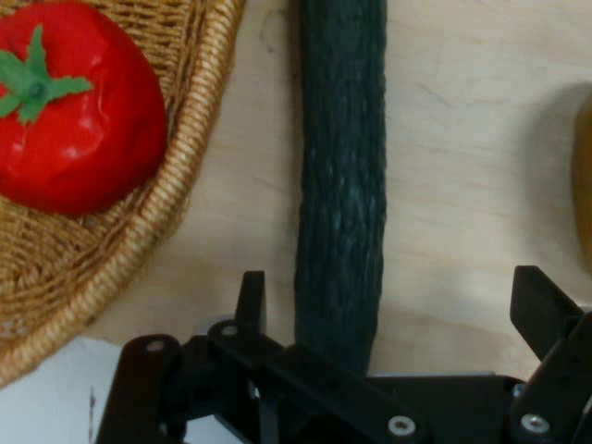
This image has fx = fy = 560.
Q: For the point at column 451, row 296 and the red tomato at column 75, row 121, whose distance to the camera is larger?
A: the point at column 451, row 296
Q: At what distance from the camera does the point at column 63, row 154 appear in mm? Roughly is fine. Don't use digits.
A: two hundred five millimetres
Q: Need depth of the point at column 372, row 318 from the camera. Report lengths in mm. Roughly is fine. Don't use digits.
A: two hundred twenty-two millimetres
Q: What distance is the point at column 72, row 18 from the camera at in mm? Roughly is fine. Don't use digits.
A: two hundred seven millimetres
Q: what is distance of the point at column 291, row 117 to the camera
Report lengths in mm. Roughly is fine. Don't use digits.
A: two hundred sixty-eight millimetres
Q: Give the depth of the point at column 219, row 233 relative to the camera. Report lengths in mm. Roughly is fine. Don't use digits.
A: two hundred sixty-three millimetres
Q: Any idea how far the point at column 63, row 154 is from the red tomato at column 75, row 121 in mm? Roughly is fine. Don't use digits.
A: thirteen millimetres
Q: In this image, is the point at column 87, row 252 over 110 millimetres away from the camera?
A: yes
